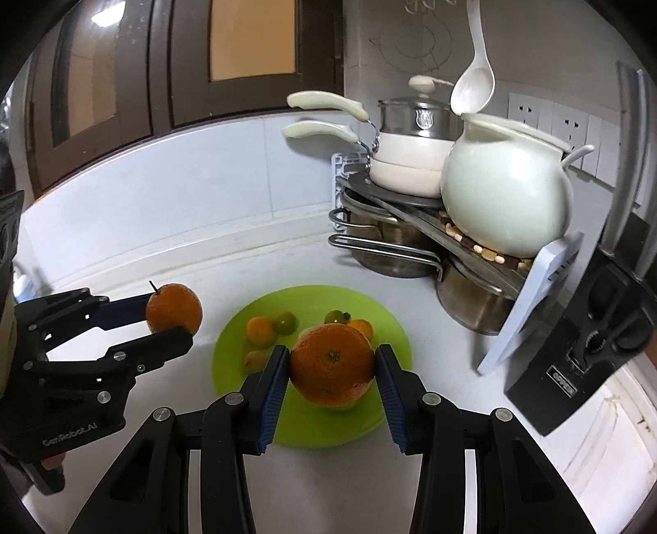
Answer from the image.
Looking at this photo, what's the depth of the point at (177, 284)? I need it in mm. Around 139 mm.
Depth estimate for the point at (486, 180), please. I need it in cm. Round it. Roughly 18 cm from the viewpoint.
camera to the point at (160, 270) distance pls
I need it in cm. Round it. Roughly 41 cm from the viewpoint.
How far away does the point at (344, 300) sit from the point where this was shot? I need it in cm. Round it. It's roughly 34 cm from the lens.
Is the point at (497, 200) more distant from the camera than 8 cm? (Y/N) Y
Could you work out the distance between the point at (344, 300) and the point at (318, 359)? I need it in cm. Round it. Looks like 23 cm.
